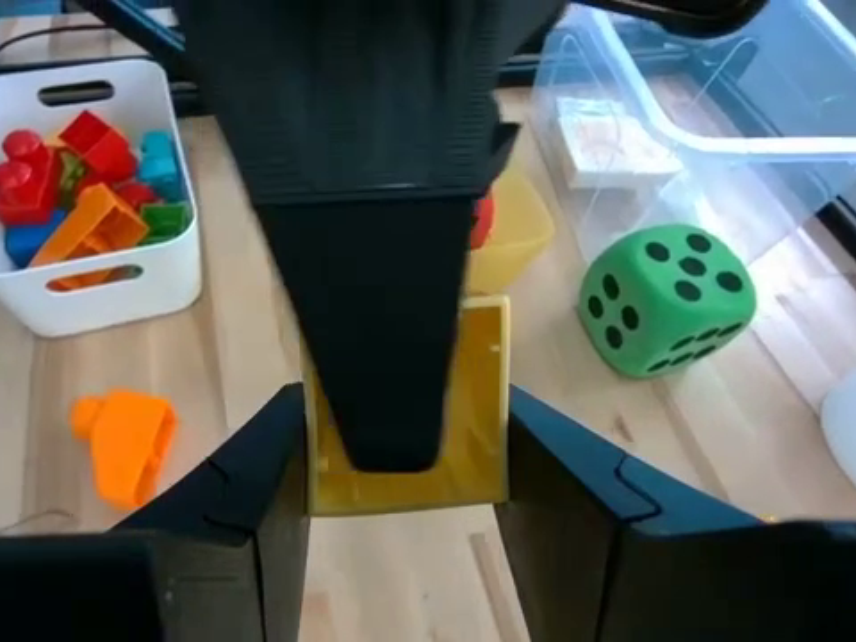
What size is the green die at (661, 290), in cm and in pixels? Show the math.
Actual size ~ 9.6 cm
Opposite edges: (630, 232), (697, 358)
Apparent size = sqrt((697 - 630)**2 + (358 - 232)**2) = 143 px
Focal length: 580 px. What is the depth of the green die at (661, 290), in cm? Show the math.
Distance from the camera = focal length * actual size / apparent size = 580 * 9.6 / 143 = 38.9 cm
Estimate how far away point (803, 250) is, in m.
0.495
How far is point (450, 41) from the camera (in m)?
0.066
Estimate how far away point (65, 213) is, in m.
0.418
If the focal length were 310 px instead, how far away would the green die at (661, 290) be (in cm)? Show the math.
Distance from the camera = focal length * actual size / apparent size = 310 * 9.6 / 143 = 20.8 cm
